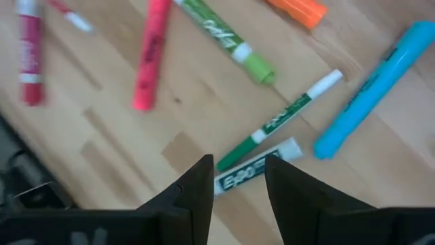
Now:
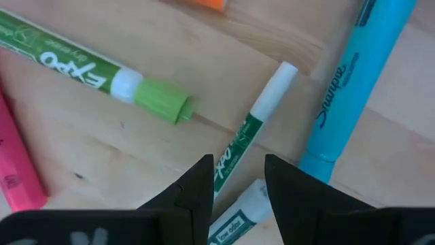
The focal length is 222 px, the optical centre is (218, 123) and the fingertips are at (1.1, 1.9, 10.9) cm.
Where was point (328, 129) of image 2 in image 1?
[349, 114]
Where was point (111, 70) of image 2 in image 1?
[239, 41]
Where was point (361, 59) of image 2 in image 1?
[380, 78]
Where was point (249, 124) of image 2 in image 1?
[303, 98]
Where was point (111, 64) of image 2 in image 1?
[240, 38]
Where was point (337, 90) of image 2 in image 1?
[361, 92]
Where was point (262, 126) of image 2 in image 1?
[309, 101]
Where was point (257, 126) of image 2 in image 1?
[307, 101]
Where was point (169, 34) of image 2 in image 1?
[276, 34]
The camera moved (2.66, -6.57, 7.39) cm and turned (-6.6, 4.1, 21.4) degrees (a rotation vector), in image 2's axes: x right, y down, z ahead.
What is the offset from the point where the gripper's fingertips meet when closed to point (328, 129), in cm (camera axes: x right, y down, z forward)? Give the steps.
Match in image 1: (349, 114)
Lens distortion: small
With the camera's turn undone = (349, 114) rotated by (6.6, -4.1, -21.4) degrees = (315, 46)
Disparity in y = 46 − 129 = -83 px
Pixels from centre = 46 − 123 = -77 px
Depth = (focal length × move down − pixels from centre × move ahead) ÷ disparity = (222 × (-6.57) − (-77) × 7.39) ÷ (-83) = (-1458.54 − (-569.03)) ÷ (-83) = -889.51 ÷ (-83) = 10.7 cm
Right of the camera = (x − centre x) × depth ÷ focal length = (328 − 218) × 10.7 ÷ 222 = 5.3 cm
Down from the camera = (y − centre y) × depth ÷ focal length = (129 − 123) × 10.7 ÷ 222 = 0.3 cm
Offset = (right, down, depth) − fingertips = (5.3, 0.3, 10.7) − (1.1, 1.9, 10.9) = (4.2, -1.6, -0.2) cm
Between the fingers? maybe
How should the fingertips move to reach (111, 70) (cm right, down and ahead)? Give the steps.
Match in image 1: (239, 41)
Lens distortion: small
With the camera's turn undone = (239, 41) rotated by (6.6, -4.1, -21.4) degrees = (186, 12)
Disparity in x = 186 − 111 = 75 px
Pixels from centre = 186 − 218 = -32 px
Depth = (focal length × move right − pixels from centre × move ahead) ÷ disparity = (222 × 2.66 − (-32) × 7.39) ÷ 75 = (590.52 − (-236.48)) ÷ 75 = 827 ÷ 75 = 11.0 cm
Right of the camera = (x − centre x) × depth ÷ focal length = (111 − 218) × 11.0 ÷ 222 = -5.3 cm
Down from the camera = (y − centre y) × depth ÷ focal length = (70 − 123) × 11.0 ÷ 222 = -2.6 cm
Offset = (right, down, depth) − fingertips = (-5.3, -2.6, 11.0) − (1.1, 1.9, 10.9) = (-6.4, -4.5, 0.1) cm
Between the fingers? no
